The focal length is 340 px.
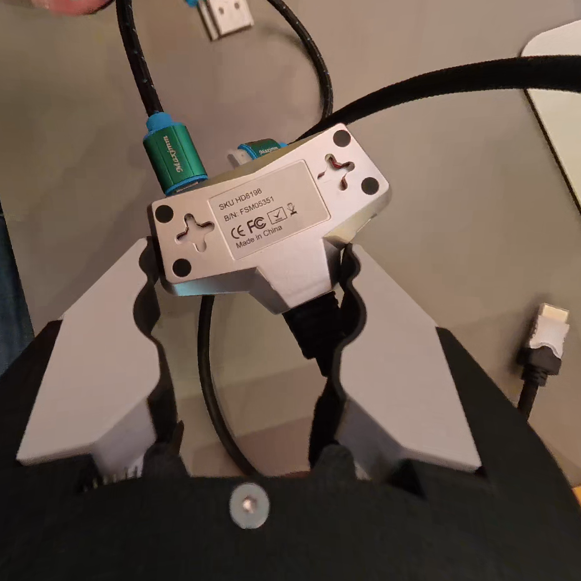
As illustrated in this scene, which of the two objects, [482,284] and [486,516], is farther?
[482,284]

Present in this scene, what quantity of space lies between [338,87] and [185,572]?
0.961ft

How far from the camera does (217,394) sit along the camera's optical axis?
0.776 feet

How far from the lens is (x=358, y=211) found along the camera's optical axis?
0.137 metres

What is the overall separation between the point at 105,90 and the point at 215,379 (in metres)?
0.232

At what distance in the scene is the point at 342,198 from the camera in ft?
0.446

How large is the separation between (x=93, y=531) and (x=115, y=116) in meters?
0.271

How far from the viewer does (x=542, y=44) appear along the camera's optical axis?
0.279 meters

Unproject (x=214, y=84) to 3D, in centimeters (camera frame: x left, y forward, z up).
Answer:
(6.0, 24.4, 15.9)

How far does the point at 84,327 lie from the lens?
0.080 metres

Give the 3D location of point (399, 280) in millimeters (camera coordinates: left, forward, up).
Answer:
(-77, 259, 8)

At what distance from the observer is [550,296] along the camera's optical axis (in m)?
0.275

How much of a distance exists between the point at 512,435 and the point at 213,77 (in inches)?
10.91

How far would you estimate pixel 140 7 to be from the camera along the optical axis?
23.8cm

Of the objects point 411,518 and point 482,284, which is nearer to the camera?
point 411,518

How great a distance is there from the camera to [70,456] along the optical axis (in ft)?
0.185

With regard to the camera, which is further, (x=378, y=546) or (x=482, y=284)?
(x=482, y=284)
